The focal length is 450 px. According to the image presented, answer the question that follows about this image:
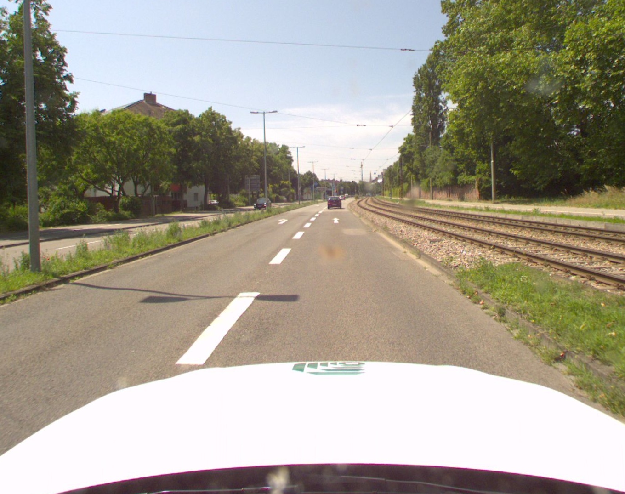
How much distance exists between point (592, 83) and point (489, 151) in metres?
19.9

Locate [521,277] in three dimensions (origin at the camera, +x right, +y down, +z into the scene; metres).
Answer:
(3.03, 0.42, 6.47)

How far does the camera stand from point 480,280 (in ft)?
22.4

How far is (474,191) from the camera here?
147 ft

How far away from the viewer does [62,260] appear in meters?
9.66

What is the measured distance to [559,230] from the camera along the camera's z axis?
520 inches

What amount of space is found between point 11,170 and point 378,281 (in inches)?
966

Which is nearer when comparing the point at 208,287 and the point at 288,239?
the point at 208,287

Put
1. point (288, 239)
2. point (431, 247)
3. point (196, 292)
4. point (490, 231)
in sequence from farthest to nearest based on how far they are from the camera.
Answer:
point (288, 239) → point (490, 231) → point (431, 247) → point (196, 292)

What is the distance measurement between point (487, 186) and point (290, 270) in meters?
37.3

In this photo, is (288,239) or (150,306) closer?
(150,306)

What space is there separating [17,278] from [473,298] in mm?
7658

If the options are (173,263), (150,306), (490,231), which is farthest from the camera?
(490,231)

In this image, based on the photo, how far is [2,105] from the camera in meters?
22.7

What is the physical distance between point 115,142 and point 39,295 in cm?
2952

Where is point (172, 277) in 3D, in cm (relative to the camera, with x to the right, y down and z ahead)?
(-270, 55, 880)

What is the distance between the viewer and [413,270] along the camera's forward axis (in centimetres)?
879

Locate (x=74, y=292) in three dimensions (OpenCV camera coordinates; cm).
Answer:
(-395, 73, 765)

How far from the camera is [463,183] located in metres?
47.8

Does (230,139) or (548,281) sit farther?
(230,139)

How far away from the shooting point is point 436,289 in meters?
7.10

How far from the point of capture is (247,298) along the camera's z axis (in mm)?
6853

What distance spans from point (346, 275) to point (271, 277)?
56.3 inches
